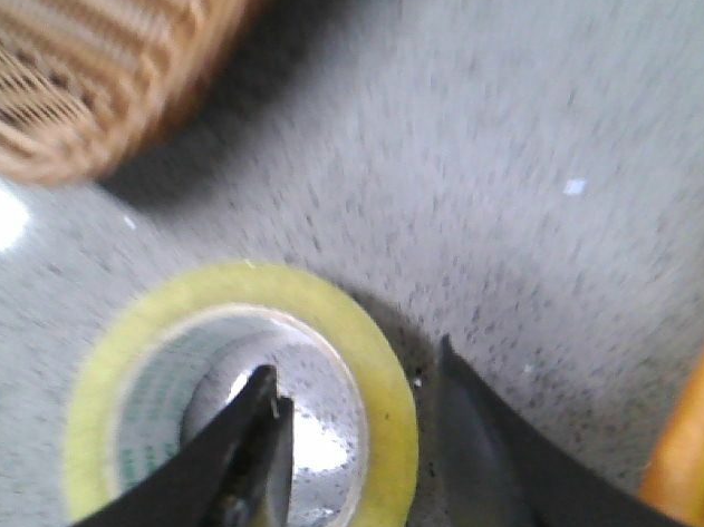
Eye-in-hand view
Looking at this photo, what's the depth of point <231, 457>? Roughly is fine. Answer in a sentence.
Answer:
The range from the camera to point <231, 457> is 79 millimetres.
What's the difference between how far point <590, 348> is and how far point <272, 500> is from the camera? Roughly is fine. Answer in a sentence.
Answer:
Along the viewing axis, point <590, 348> lies beyond point <272, 500> by 109 millimetres.
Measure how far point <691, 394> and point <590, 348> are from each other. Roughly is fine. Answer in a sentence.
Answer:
Between point <691, 394> and point <590, 348>, the distance is 67 millimetres.
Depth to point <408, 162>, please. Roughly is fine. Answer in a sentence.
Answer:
Along the camera's viewing axis, point <408, 162> is 236 millimetres out.
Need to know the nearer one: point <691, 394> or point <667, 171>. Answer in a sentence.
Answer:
Of point <691, 394> and point <667, 171>, the camera is closer to point <691, 394>.
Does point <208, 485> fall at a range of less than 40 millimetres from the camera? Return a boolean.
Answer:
False
